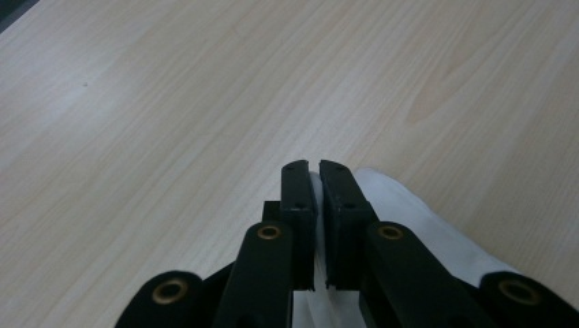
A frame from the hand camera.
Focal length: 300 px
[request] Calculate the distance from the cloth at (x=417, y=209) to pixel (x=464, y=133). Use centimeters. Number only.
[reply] 7
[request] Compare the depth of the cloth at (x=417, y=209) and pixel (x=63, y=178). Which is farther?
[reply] pixel (x=63, y=178)
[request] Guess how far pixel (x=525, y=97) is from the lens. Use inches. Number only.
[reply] 8
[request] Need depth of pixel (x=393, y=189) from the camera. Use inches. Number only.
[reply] 8
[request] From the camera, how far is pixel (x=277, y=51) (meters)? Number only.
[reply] 0.24
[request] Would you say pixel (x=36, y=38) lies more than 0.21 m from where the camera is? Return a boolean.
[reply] true
